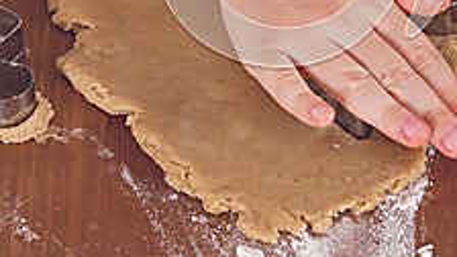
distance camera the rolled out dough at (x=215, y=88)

1317 millimeters

